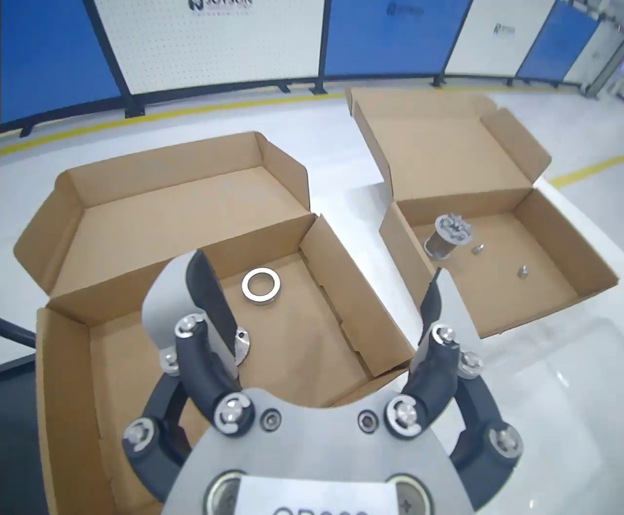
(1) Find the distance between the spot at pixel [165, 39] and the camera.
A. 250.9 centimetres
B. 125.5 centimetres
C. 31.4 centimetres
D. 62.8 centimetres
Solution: B. 125.5 centimetres
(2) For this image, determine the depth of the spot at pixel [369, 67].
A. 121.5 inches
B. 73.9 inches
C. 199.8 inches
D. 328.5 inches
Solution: B. 73.9 inches
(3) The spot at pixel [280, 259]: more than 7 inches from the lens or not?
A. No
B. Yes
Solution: B. Yes
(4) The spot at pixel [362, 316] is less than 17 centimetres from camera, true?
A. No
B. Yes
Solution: A. No
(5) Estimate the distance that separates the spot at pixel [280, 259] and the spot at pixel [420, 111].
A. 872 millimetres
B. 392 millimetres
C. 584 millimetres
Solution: B. 392 millimetres
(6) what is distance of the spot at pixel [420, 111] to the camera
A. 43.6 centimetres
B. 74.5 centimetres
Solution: A. 43.6 centimetres
